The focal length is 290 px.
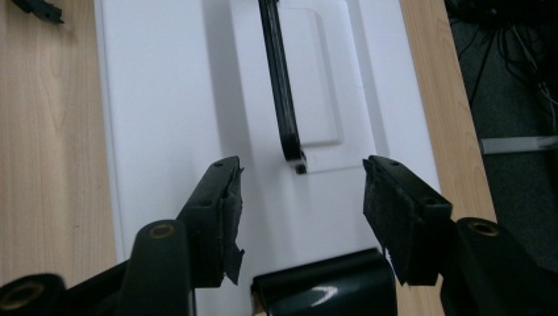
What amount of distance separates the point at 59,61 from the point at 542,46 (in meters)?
2.022

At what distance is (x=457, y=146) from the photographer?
0.375 metres

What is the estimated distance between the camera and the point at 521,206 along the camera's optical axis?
4.166 ft

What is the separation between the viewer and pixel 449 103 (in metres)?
0.383

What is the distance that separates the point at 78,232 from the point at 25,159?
0.242 feet

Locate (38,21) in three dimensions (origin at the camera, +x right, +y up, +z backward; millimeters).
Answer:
(-214, 121, -253)

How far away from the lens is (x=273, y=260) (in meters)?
0.142

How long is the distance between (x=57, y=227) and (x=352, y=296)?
0.791 ft

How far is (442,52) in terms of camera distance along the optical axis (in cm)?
39.5

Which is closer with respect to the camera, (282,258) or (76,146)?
(282,258)

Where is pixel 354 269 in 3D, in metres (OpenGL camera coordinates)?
(0.037, -0.055, -0.140)

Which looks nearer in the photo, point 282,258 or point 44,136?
point 282,258

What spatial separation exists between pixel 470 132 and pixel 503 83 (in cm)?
131.2

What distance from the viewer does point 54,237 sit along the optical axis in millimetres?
234

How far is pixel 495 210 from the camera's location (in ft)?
4.005

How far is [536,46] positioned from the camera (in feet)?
4.762

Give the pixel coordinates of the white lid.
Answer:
(158, 99)

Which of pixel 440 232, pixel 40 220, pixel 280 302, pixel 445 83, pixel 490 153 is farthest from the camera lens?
pixel 490 153
